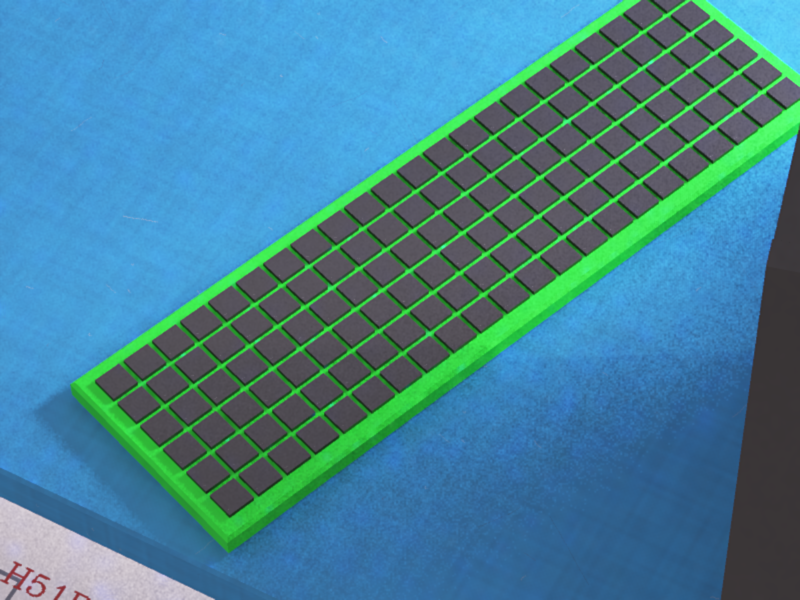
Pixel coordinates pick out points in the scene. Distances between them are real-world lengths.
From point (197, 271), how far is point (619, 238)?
229 mm

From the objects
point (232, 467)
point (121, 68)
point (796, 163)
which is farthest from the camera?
point (121, 68)

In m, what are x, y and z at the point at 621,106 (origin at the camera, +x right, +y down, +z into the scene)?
(0.123, -0.107, 1.701)

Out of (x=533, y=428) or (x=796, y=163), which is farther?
(x=533, y=428)

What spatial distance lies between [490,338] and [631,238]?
101 mm

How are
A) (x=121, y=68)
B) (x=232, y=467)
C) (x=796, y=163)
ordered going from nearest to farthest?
(x=796, y=163)
(x=232, y=467)
(x=121, y=68)

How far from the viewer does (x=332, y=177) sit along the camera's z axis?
169.7cm

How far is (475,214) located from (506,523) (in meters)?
0.187

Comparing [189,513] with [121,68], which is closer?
[189,513]

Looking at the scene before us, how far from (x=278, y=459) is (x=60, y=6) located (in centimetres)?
35.1

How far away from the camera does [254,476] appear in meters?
1.562

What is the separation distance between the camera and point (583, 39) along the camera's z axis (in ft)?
5.690

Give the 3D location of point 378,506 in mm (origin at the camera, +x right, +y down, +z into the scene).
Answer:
(-11, 106, 1571)

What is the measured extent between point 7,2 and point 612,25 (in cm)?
35.0

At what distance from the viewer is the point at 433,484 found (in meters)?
1.578

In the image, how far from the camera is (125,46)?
1755 mm

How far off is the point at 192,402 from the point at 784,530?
0.422m

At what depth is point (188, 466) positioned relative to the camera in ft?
5.149

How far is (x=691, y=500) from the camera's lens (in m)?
1.570

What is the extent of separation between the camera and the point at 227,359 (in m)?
1.608

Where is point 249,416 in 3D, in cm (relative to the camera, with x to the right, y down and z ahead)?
(-7.8, 6.0, 158.4)

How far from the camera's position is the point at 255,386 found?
1.595 m
